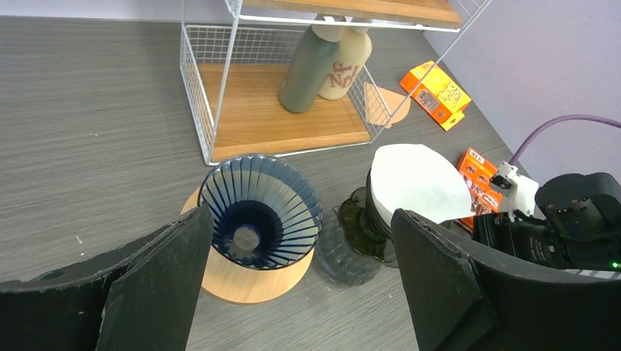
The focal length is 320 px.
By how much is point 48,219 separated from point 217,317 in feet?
0.72

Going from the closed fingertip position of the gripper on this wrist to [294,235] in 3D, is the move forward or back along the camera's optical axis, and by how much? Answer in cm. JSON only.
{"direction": "forward", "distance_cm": 11.7}

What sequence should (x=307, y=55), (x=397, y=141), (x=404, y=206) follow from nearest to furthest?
1. (x=404, y=206)
2. (x=307, y=55)
3. (x=397, y=141)

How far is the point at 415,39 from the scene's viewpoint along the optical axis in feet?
2.83

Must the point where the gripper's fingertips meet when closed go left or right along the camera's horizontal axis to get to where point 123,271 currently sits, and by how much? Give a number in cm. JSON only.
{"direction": "left", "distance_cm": 4.3}

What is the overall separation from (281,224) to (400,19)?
262 mm

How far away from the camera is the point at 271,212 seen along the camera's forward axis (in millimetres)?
289

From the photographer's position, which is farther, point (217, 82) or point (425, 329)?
point (217, 82)

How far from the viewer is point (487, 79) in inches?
31.43

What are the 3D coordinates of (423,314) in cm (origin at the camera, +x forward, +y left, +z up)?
(11.1, -4.0, -4.9)

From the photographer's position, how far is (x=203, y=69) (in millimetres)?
524

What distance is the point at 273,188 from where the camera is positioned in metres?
0.28

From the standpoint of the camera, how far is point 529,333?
61 mm

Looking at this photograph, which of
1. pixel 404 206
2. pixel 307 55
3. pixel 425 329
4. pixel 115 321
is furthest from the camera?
pixel 307 55

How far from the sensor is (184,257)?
0.11 meters

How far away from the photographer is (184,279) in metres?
0.11

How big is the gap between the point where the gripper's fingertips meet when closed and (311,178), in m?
0.36

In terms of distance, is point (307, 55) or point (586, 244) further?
point (307, 55)

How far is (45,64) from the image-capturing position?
440 mm

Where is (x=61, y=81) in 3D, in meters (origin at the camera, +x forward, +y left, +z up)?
(0.437, 0.347, 0.132)

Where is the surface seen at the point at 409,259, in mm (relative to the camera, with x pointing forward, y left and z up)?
(125, -39, -33)

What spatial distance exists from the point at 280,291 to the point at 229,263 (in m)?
0.05

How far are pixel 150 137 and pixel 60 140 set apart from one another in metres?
0.10

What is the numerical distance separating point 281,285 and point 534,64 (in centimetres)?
77.3

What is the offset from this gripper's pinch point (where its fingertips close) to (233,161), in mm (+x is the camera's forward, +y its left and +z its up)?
(100, 57, 30)

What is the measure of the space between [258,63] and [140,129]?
0.24m

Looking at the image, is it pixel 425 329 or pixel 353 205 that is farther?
pixel 353 205
